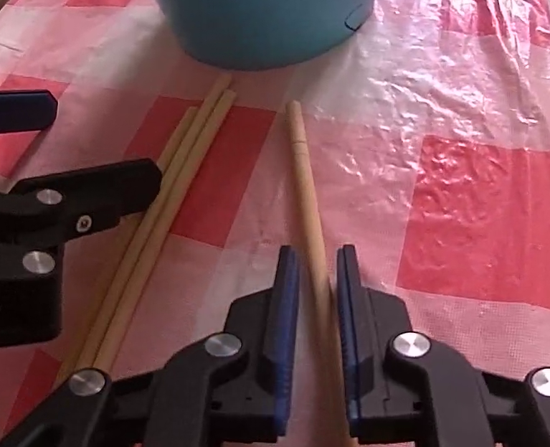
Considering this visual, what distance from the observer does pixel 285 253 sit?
0.116 m

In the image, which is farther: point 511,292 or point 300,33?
point 300,33

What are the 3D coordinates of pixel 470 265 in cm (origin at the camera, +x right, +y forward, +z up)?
(5.5, 11.7, -1.3)

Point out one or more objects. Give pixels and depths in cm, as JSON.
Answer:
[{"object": "checked table", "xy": [538, 105], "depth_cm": 13.3}]

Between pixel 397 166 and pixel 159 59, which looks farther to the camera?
pixel 159 59

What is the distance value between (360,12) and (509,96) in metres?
0.067

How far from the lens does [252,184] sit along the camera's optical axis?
14.3cm

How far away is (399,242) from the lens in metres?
0.125

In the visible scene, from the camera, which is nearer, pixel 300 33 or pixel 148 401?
pixel 148 401

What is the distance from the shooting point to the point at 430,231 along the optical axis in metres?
0.124

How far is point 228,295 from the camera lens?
0.422 feet

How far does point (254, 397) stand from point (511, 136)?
4.62 inches

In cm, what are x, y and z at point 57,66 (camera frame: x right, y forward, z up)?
(-11.1, 19.2, 7.3)

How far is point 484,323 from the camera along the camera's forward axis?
0.109 metres

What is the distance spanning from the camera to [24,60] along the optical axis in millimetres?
200

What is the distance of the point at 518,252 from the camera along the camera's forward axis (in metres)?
0.115

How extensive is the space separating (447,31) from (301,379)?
14.0 centimetres

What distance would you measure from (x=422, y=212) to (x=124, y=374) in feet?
0.337
